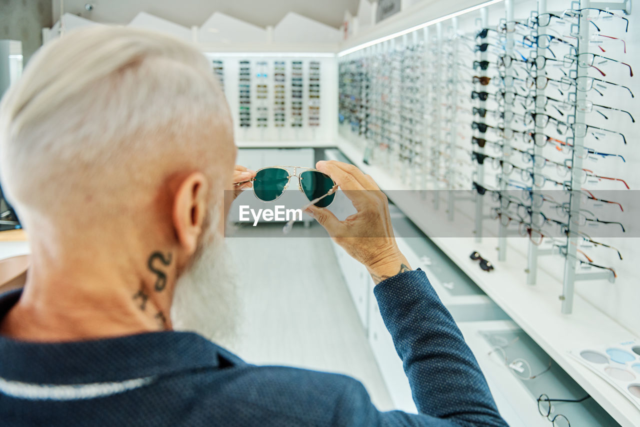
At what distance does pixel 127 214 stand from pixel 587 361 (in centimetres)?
156

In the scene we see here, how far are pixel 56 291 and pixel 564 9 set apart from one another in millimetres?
2361

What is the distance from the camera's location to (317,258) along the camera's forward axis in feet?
19.6

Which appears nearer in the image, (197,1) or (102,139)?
(102,139)

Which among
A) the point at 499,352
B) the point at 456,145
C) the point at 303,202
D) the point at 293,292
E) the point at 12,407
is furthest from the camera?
the point at 293,292

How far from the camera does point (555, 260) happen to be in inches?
95.3

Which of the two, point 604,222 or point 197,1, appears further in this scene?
point 197,1

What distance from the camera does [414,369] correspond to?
0.88m

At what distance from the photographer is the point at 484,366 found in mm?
1979

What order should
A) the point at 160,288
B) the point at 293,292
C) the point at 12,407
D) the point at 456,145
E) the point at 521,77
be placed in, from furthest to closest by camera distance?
the point at 293,292 > the point at 456,145 > the point at 521,77 > the point at 160,288 > the point at 12,407

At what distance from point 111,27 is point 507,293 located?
1.99 metres

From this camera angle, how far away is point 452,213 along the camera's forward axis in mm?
3391

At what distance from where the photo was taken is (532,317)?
6.39 feet

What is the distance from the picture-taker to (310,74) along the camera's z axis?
8266 millimetres

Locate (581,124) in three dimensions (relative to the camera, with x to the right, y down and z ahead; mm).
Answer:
(989, -336, 1859)

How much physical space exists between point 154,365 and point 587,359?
1535 mm

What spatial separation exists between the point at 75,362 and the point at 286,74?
318 inches

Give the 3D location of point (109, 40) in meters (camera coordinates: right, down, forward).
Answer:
(-0.25, -0.21, 0.60)

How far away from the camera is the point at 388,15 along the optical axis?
195 inches

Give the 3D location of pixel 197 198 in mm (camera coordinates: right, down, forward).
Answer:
(-161, -20, 649)

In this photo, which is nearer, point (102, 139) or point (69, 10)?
point (102, 139)

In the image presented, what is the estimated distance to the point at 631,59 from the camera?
1779 mm

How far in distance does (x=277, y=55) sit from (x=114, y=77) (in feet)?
25.6
